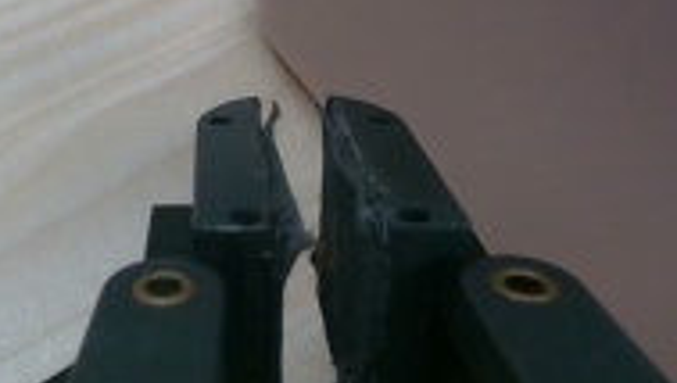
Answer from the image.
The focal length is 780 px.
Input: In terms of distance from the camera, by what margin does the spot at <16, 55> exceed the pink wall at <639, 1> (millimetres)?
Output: 56
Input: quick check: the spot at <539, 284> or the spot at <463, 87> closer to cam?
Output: spot at <539, 284>
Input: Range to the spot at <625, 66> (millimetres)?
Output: 123
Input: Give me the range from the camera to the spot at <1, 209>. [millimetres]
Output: 155
